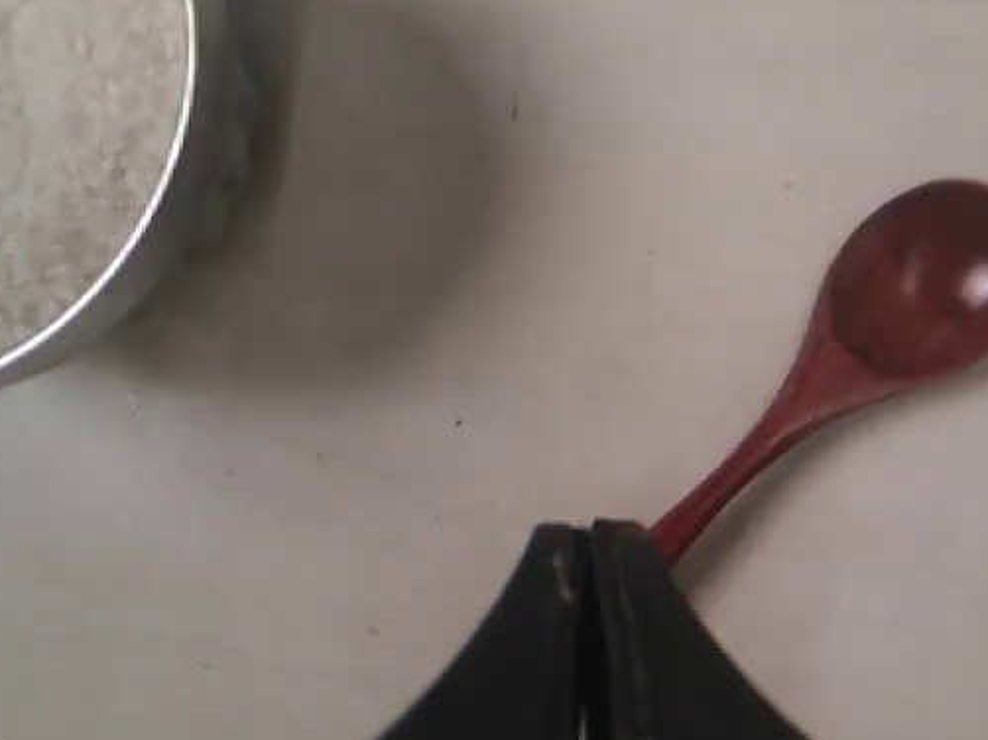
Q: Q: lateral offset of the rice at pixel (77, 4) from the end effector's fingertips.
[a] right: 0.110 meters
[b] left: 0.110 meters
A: b
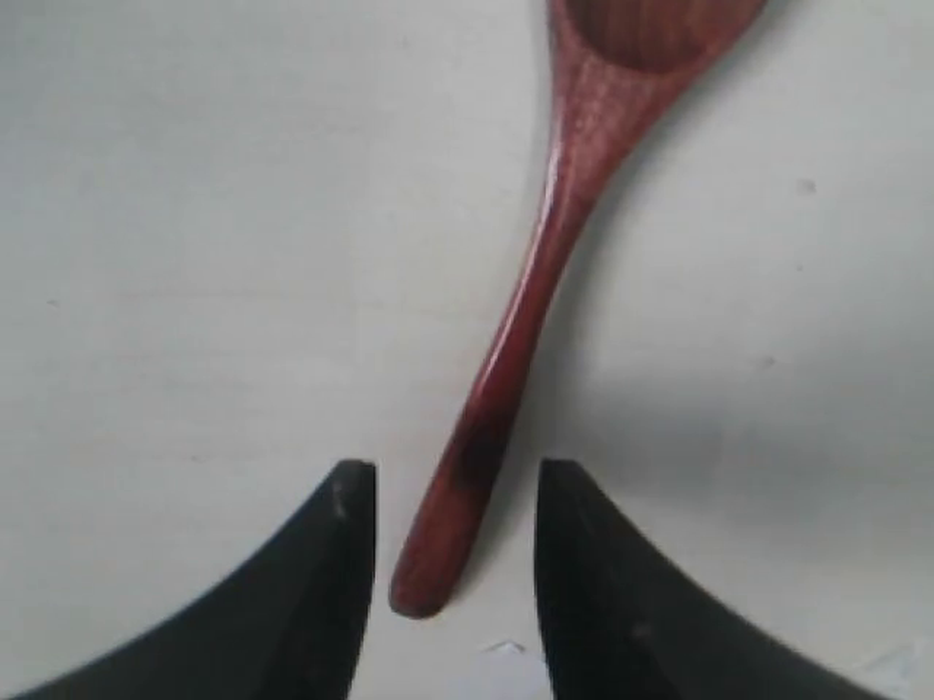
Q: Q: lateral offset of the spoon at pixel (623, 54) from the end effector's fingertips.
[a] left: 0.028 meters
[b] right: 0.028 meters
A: b
